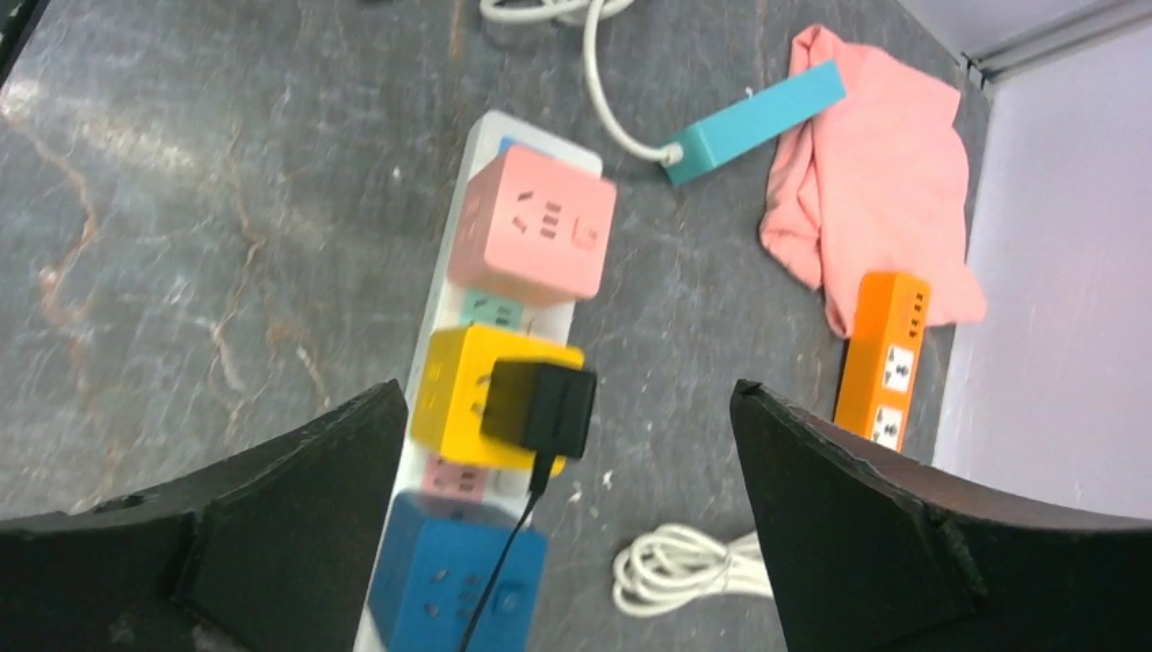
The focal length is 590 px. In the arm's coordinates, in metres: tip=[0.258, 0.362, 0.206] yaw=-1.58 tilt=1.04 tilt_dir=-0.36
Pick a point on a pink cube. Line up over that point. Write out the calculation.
Pink cube: pixel (530, 247)
Spot straight below the gripper: (389, 376)
Gap right in the image ≈ 0.040 m
Gap up in the image ≈ 0.059 m
Image right, in the arm's axes = (cos(yaw), sin(yaw)) = (cos(-1.58), sin(-1.58)) = (-0.009, -1.000)
Image up, in the arm's axes = (-sin(yaw), cos(yaw)) = (1.000, -0.009)
Move = gap right * image right + gap up * image up = 0.040 * (-0.009, -1.000) + 0.059 * (1.000, -0.009) = (0.059, -0.041) m
New position = tip + move = (0.258, 0.362) + (0.059, -0.041) = (0.317, 0.321) m
Length of the move = sqrt(0.059^2 + (-0.041)^2) = 0.072 m
Lined up to begin with (within 0.02 m)? 0.072 >= 0.02, so no
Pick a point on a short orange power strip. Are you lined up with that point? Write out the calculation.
Short orange power strip: pixel (878, 381)
Spot straight below the gripper: (389, 376)
Gap right in the image ≈ 0.367 m
Gap up in the image ≈ -0.009 m
Image right, in the arm's axes = (cos(yaw), sin(yaw)) = (cos(-1.58), sin(-1.58)) = (-0.009, -1.000)
Image up, in the arm's axes = (-sin(yaw), cos(yaw)) = (1.000, -0.009)
Move = gap right * image right + gap up * image up = 0.367 * (-0.009, -1.000) + (-0.009) * (1.000, -0.009) = (-0.012, -0.367) m
New position = tip + move = (0.258, 0.362) + (-0.012, -0.367) = (0.246, -0.005) m
Length of the move = sqrt((-0.012)^2 + (-0.367)^2) = 0.367 m
Lined up (within 0.02 m)? 0.367 >= 0.02, so no
